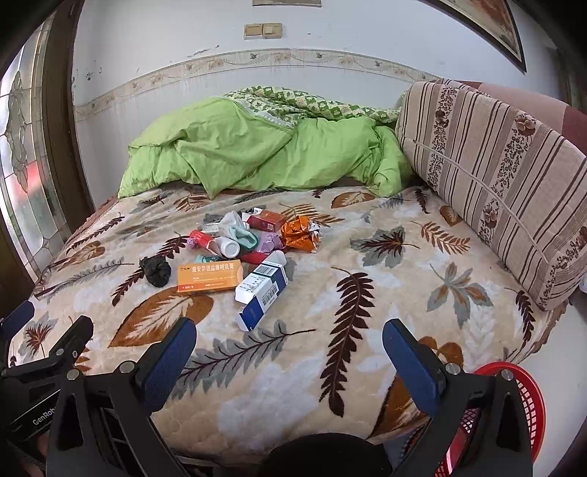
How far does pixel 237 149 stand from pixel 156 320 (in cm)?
55.5

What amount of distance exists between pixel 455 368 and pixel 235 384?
0.224 meters

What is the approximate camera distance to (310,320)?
11.42 inches

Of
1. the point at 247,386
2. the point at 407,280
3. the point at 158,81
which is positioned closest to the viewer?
the point at 247,386

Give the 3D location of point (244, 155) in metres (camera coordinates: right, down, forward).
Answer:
(-0.140, -0.302, 0.641)

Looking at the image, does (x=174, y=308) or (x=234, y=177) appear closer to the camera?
(x=174, y=308)

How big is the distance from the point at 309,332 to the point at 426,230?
41.4 centimetres

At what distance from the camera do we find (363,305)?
30.7 cm

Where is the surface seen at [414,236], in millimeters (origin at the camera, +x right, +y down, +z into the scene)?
(288, -38, 464)

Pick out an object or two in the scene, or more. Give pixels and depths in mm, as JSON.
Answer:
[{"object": "blue-white carton", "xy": [262, 291], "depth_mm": 300}]

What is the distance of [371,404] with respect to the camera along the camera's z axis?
197 mm

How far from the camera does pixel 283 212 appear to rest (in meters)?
0.567

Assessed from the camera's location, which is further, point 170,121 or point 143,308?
point 170,121

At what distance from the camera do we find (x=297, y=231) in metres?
0.409

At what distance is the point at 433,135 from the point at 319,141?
1.246 ft

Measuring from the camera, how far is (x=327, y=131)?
701 mm

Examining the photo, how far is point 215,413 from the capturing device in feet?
0.620

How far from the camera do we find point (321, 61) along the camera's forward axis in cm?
74.6
